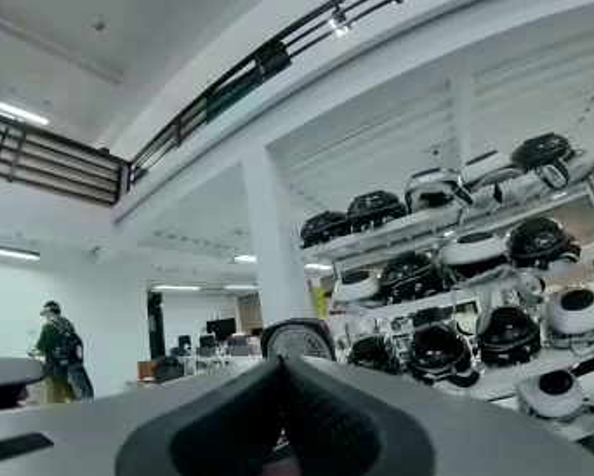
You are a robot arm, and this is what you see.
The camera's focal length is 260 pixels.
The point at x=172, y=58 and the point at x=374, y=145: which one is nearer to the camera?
point at x=374, y=145
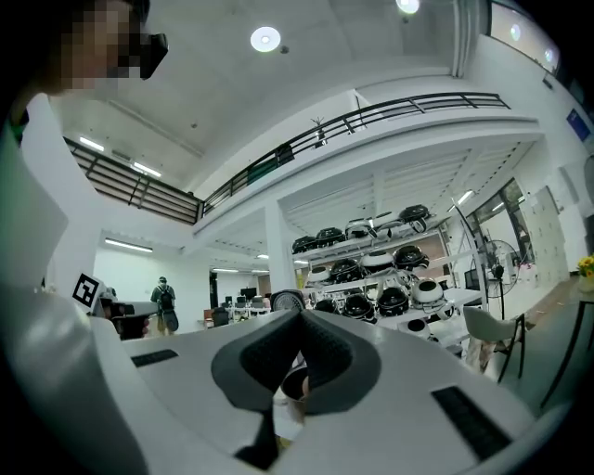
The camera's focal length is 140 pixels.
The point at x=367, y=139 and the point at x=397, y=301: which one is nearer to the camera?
point at x=397, y=301
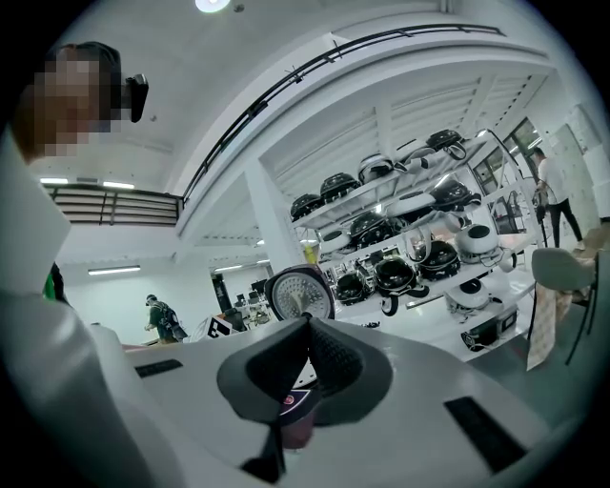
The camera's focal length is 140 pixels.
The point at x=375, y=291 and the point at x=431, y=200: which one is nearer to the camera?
point at x=431, y=200
